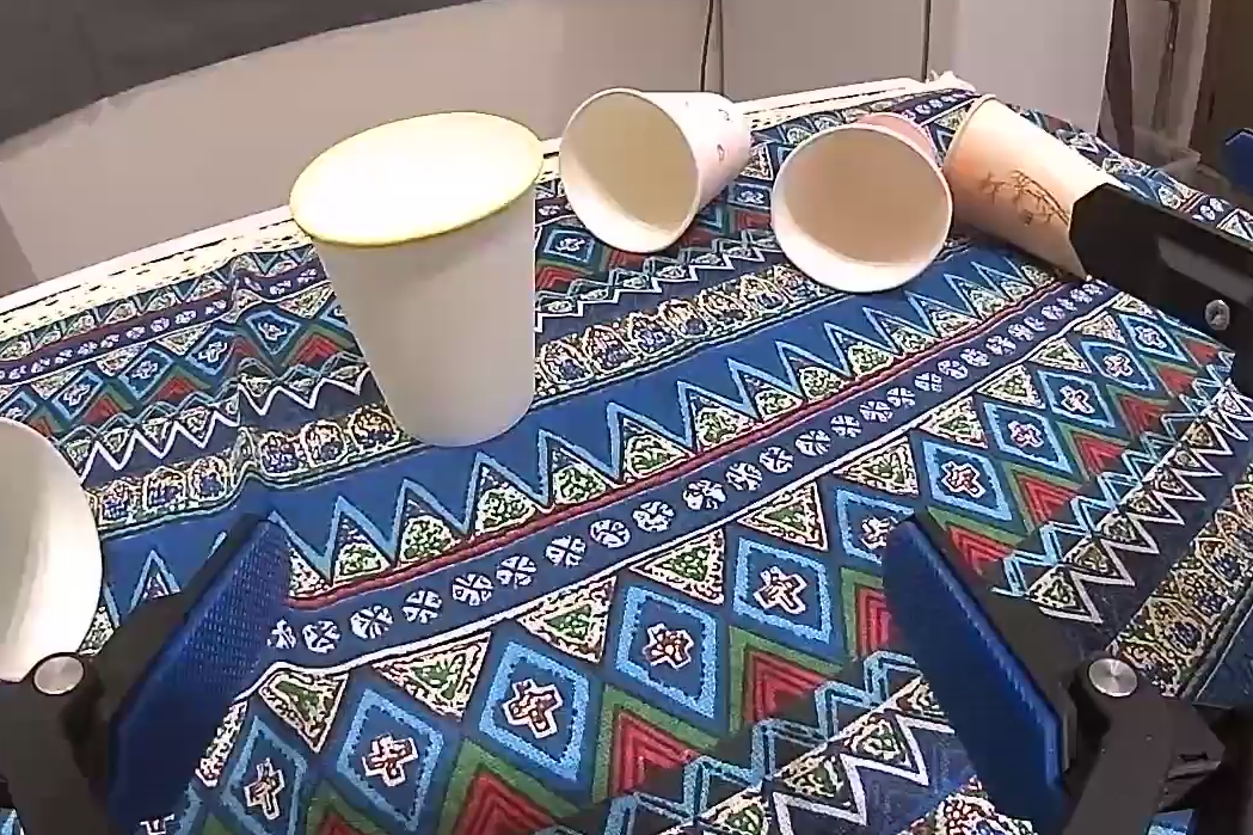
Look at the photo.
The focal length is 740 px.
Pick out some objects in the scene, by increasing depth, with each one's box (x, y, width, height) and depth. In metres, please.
1. white paper cup: [290, 112, 253, 334]; 0.178 m
2. white paper cup: [945, 99, 165, 178]; 0.294 m
3. white paper cup: [772, 123, 180, 170]; 0.297 m
4. white paper cup: [559, 88, 194, 165]; 0.337 m

